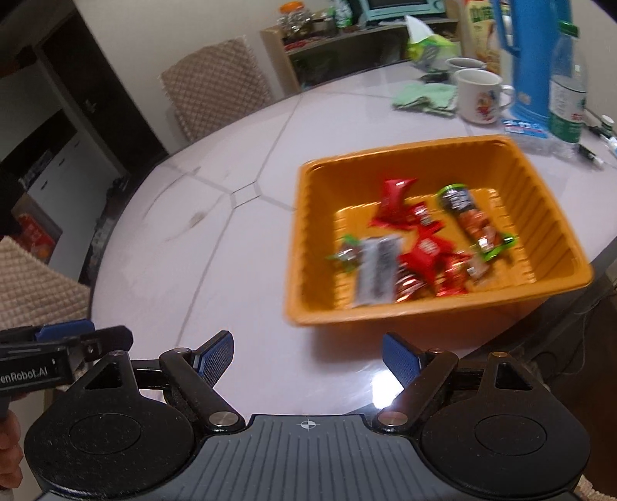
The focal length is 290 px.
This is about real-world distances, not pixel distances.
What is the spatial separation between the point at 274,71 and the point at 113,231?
119.9 cm

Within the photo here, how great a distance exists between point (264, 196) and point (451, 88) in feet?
1.43

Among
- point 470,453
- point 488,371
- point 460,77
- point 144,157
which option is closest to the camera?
point 470,453

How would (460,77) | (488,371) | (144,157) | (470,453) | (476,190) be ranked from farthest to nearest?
1. (144,157)
2. (460,77)
3. (476,190)
4. (488,371)
5. (470,453)

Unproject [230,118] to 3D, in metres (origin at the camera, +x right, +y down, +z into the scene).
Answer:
(-0.363, -0.684, 1.175)

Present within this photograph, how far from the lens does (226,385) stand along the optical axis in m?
0.28

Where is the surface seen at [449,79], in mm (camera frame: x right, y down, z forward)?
(339, -452, 527)

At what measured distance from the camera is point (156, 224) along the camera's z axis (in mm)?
506

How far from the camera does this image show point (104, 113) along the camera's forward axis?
84.04 inches

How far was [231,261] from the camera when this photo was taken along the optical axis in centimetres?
37.8

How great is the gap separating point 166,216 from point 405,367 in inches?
20.94

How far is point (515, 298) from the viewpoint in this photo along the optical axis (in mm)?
176

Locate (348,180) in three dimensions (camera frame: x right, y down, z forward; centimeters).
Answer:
(4.8, -10.5, 34.1)

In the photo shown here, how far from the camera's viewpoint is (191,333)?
13.06 inches

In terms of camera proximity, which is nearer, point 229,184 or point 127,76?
point 229,184

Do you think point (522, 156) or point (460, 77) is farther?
point (460, 77)

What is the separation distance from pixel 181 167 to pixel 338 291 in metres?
0.53

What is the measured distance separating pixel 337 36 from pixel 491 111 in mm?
880

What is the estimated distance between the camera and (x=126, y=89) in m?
1.06

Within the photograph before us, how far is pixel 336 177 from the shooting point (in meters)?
0.34

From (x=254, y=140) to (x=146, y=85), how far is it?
3.617ft

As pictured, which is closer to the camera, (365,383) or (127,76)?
(365,383)

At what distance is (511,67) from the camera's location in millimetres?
332
